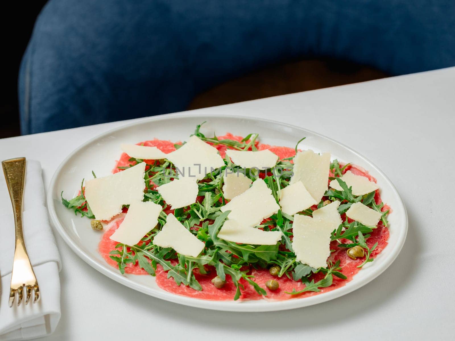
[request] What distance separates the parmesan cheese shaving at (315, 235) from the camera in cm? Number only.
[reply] 52.1
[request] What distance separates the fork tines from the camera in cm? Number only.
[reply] 47.3
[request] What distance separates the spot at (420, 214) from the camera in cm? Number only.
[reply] 60.5
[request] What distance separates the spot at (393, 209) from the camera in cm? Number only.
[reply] 57.2
